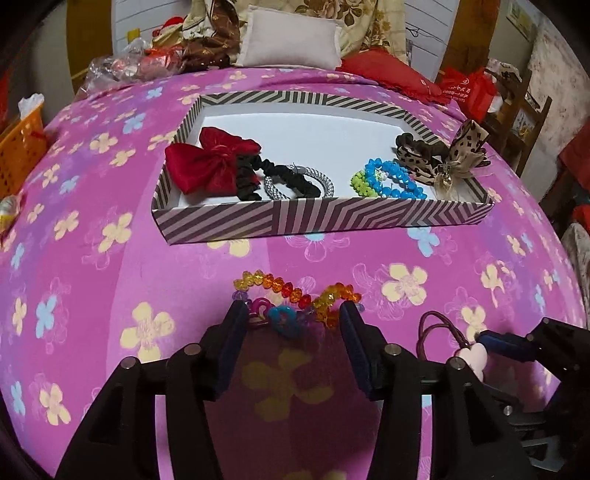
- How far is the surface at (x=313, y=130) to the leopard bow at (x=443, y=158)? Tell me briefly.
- Roughly 16.8 centimeters.
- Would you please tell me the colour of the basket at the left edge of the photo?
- Orange
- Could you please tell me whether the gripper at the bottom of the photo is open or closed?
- The gripper is open.
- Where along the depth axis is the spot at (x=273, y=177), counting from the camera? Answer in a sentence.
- It's 19.7 centimeters away.
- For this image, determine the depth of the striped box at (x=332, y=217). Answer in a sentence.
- The camera is 15.4 centimeters from the striped box at (x=332, y=217).
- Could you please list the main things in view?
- In view are a striped tray holding a red bow, a leopard-print bow, hair ties and beaded bracelets, with more beaded jewellery and a dark hair tie on a floral sheet, a white pillow, an orange basket, red bags, a wooden chair and black gripper fingers.
